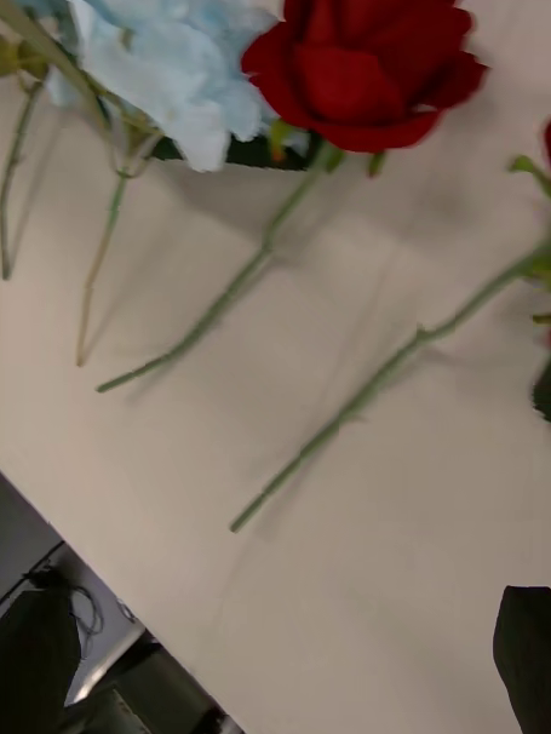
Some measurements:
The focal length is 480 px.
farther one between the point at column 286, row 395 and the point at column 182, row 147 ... the point at column 286, row 395
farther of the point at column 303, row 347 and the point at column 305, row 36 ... the point at column 303, row 347
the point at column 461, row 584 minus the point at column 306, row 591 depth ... -5.5 cm
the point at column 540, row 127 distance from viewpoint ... 20.0 cm
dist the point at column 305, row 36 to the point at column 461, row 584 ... 26.6 cm
